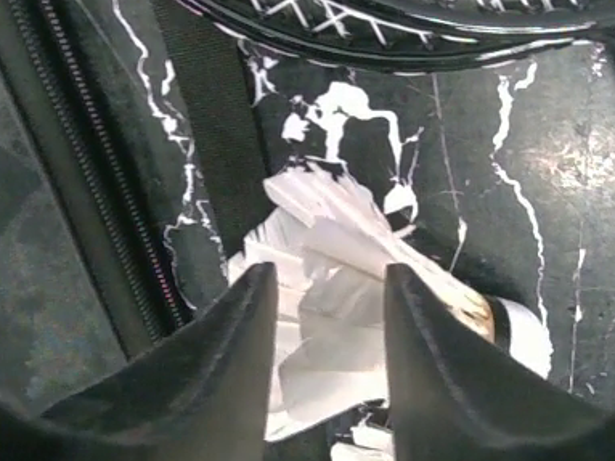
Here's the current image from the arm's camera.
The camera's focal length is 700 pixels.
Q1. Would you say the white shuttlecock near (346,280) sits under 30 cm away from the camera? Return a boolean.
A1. true

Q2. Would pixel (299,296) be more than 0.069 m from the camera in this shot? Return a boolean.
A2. true

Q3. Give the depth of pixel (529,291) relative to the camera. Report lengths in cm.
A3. around 19.5 cm

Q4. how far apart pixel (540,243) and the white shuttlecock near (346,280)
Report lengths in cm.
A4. around 6.1 cm

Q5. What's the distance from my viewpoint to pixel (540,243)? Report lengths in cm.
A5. around 18.8 cm

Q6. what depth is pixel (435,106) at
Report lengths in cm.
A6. around 17.5 cm

